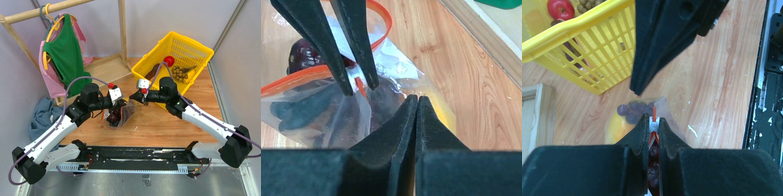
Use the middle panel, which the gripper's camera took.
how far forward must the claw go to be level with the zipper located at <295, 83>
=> 0.029m
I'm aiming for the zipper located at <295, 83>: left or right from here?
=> left
